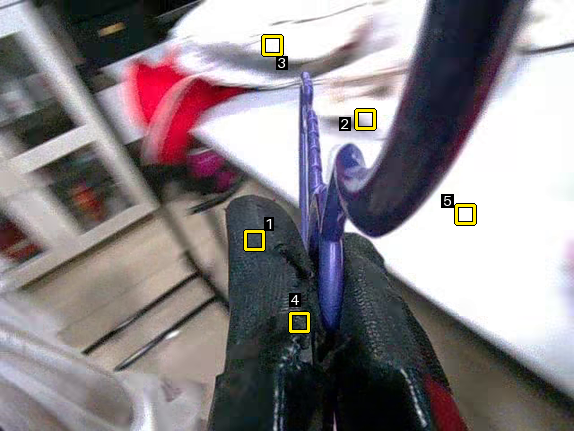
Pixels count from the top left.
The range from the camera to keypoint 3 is 14.7 in.
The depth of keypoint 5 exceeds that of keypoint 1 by 4.8 in.
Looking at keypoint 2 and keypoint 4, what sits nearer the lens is keypoint 4.
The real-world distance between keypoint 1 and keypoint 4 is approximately 0.8 in.
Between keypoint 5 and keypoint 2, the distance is 4.5 in.
